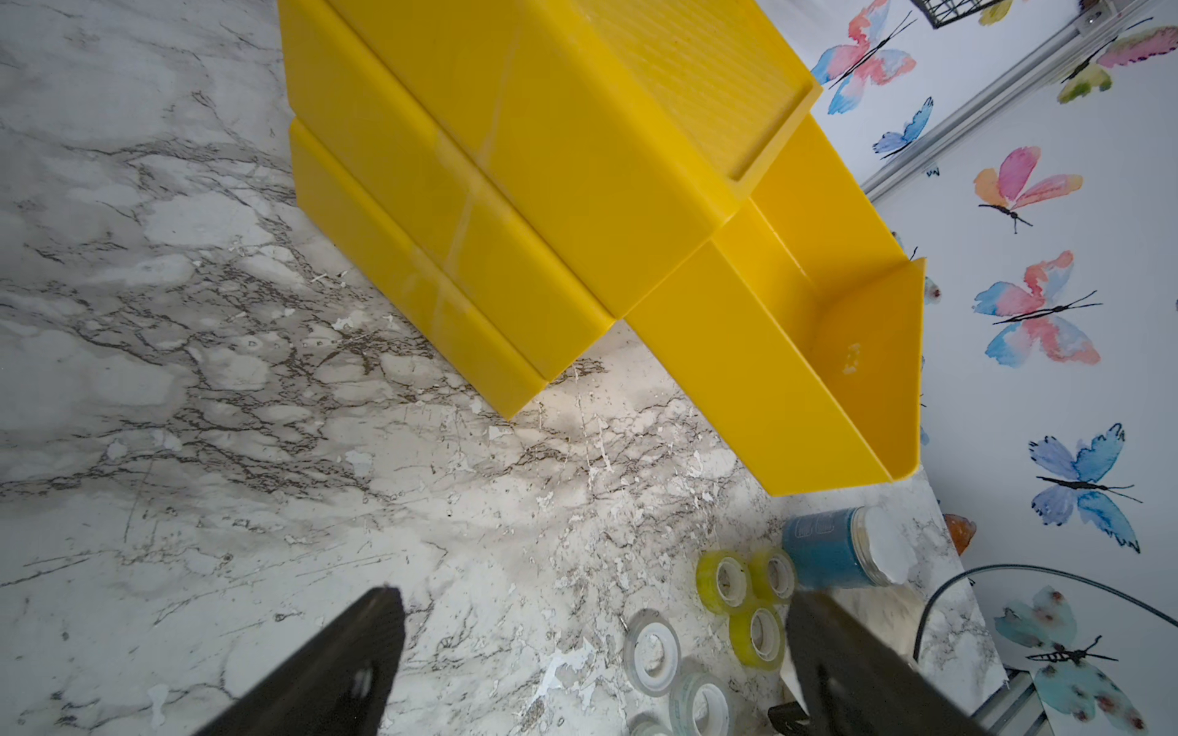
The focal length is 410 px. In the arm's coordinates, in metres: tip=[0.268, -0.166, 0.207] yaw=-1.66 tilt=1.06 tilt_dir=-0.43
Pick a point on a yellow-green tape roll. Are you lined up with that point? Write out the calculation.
Yellow-green tape roll: at (721, 571)
Spot straight below the gripper: (423, 612)
Offset right in the picture ≈ 0.243 m
Offset up in the picture ≈ 0.031 m
Picture right, in the arm's axes = (cos(yaw), sin(yaw)) = (cos(-1.66), sin(-1.66)) = (-0.089, -0.996)
Picture up, in the arm's axes = (-sin(yaw), cos(yaw)) = (0.996, -0.089)
Move = offset right × picture right + offset up × picture up = 0.243 × (-0.089, -0.996) + 0.031 × (0.996, -0.089) = (0.009, -0.245) m
New position = tip + move = (0.268, -0.166) + (0.009, -0.245) = (0.277, -0.411) m
Length of the move = √(0.009² + (-0.245)²) = 0.245 m
Lined up (within 0.02 m)? 0.245 ≥ 0.02, so no
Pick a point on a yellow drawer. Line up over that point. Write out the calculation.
Yellow drawer: at (623, 111)
Spot straight below the gripper: (423, 612)
Offset right in the picture ≈ -0.006 m, ignoring height (the point only appears right of the landing spot because of the viewpoint)
Offset up in the picture ≈ 0.134 m
Picture right, in the arm's axes = (cos(yaw), sin(yaw)) = (cos(-1.66), sin(-1.66)) = (-0.089, -0.996)
Picture up, in the arm's axes = (-sin(yaw), cos(yaw)) = (0.996, -0.089)
Move = offset right × picture right + offset up × picture up = -0.006 × (-0.089, -0.996) + 0.134 × (0.996, -0.089) = (0.134, -0.006) m
New position = tip + move = (0.268, -0.166) + (0.134, -0.006) = (0.402, -0.172) m
Length of the move = √(0.134² + (-0.006)²) = 0.134 m
Lined up before the move (within 0.02 m)? 0.134 ≥ 0.02, so no
